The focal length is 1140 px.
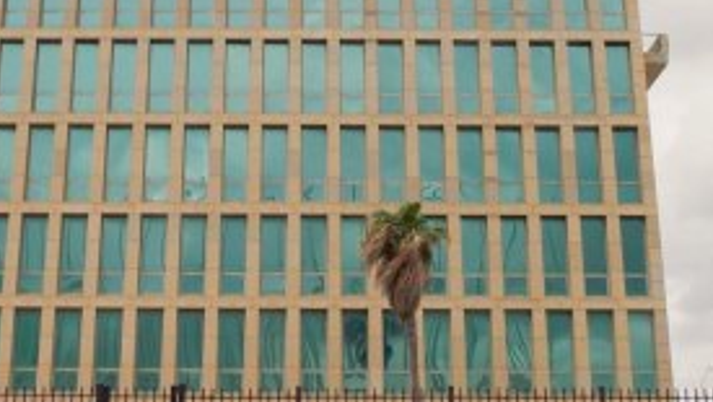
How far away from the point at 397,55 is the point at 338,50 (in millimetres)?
2561

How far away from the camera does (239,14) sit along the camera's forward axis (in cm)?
4951

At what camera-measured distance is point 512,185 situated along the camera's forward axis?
47.3 m

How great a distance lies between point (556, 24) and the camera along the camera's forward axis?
4967cm

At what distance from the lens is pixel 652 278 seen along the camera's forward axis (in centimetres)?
4664

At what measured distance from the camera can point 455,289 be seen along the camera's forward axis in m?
46.0

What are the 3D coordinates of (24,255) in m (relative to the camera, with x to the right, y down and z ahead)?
(-13.42, 2.20, 45.46)

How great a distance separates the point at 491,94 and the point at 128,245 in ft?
53.8

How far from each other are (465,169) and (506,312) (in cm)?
611

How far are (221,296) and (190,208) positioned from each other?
391 centimetres

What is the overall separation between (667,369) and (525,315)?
5888 mm

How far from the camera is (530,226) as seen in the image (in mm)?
46822

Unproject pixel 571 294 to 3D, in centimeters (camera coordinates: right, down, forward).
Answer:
(859, 374, 4619)

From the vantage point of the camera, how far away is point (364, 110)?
48083mm

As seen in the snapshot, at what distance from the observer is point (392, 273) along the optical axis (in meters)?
36.4

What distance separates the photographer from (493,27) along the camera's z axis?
4958 centimetres

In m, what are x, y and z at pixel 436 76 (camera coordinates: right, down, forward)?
(3.40, -5.28, 48.81)

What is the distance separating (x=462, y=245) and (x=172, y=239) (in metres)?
11.8
